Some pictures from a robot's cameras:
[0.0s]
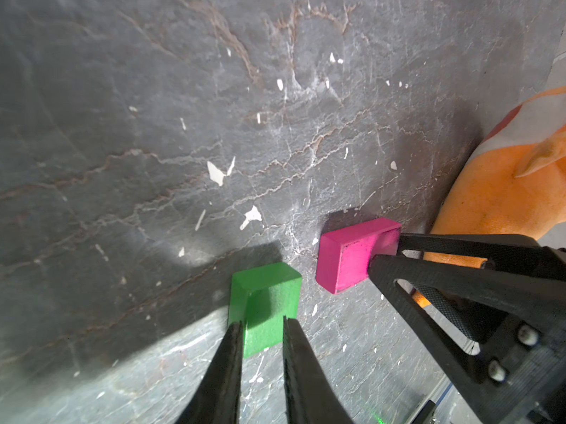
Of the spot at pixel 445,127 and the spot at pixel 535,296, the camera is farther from the spot at pixel 445,127.
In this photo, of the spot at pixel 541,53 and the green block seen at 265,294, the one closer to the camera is the green block seen at 265,294.
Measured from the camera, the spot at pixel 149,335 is 8.4 centimeters away.
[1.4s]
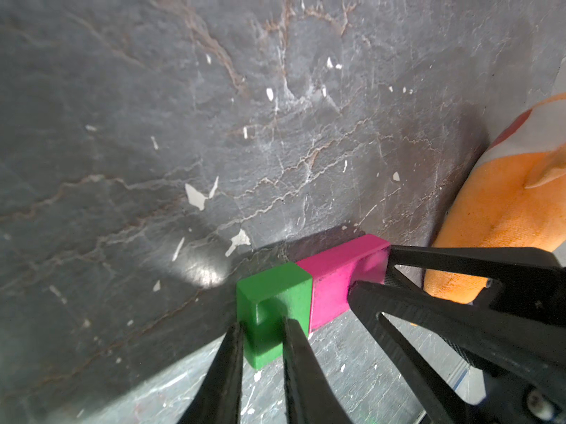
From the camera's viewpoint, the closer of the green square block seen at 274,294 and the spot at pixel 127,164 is the spot at pixel 127,164.
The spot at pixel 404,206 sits 16.3 centimeters from the camera.
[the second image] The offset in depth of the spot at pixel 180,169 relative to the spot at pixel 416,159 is -9.0 centimeters.
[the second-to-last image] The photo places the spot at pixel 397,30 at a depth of 12.5 centimeters.
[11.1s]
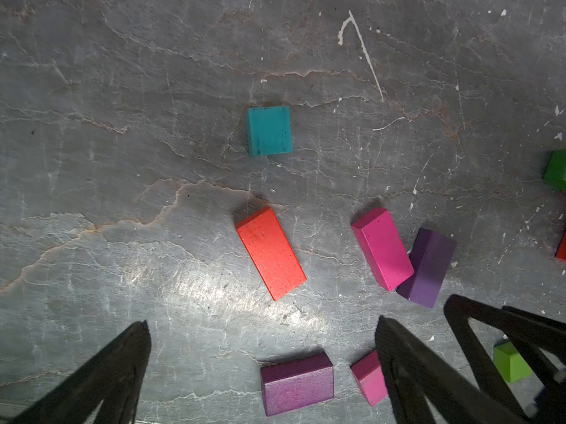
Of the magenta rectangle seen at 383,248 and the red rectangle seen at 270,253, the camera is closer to the red rectangle.
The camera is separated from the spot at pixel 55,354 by 15.4 centimeters.
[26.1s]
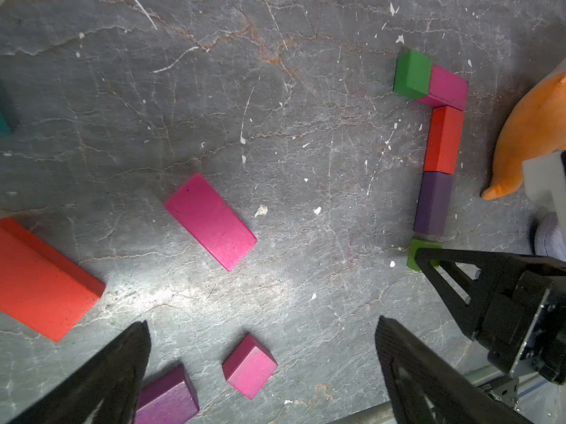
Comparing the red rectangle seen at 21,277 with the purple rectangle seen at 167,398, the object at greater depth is the purple rectangle.
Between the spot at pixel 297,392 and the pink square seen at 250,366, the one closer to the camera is the pink square seen at 250,366.
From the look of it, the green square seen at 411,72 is 21.3 centimeters from the camera.
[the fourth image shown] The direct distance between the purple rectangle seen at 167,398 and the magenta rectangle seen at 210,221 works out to 11.1 centimeters.
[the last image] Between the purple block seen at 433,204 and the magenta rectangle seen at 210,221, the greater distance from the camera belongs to the purple block.
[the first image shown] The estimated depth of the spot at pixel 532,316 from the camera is 9.4 centimeters.
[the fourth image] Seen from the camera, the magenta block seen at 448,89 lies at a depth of 23.8 centimeters.
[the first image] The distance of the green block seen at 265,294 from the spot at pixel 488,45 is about 25.2 centimeters.
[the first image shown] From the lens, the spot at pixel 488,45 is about 19.9 centimeters away.
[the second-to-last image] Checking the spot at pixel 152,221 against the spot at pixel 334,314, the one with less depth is the spot at pixel 152,221.
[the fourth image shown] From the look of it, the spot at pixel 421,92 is 22.1 centimeters from the camera.
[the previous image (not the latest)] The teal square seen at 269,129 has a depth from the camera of 16.3 centimeters.
